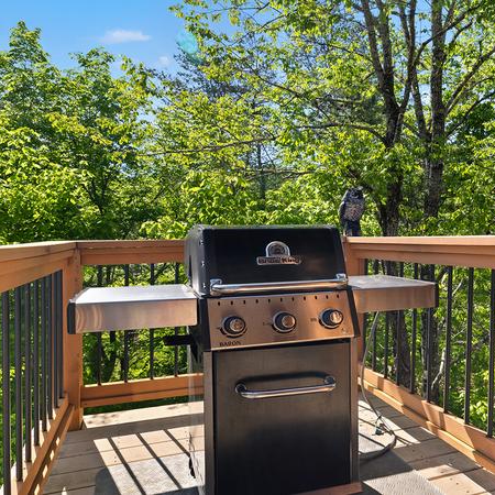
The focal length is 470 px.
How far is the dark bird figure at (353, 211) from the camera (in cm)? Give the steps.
Edges: (354, 186), (349, 236)
Real size ≈ 29.7 cm
Size in pixels = √((354 − 349)² + (236 − 186)²) = 50 px
Depth = focal length × real size / size in pixels = 470 × 29.7 / 50 = 279.2 cm
